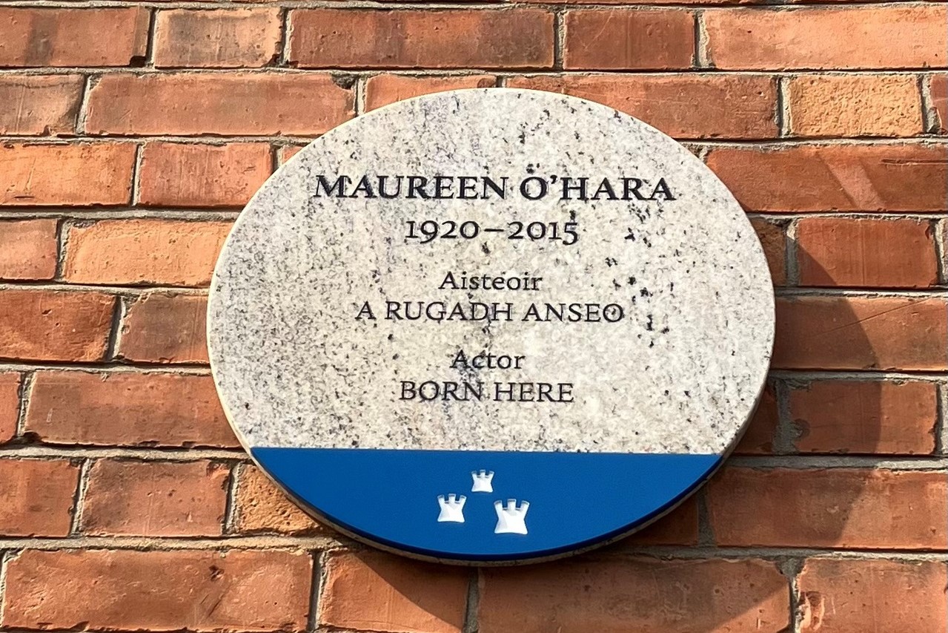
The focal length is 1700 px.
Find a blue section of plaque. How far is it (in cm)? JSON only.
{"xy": [532, 479], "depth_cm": 129.6}
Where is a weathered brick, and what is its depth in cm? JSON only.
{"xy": [216, 105], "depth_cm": 148.0}
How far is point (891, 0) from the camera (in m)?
1.506
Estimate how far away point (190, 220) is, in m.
1.437
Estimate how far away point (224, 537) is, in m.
1.331
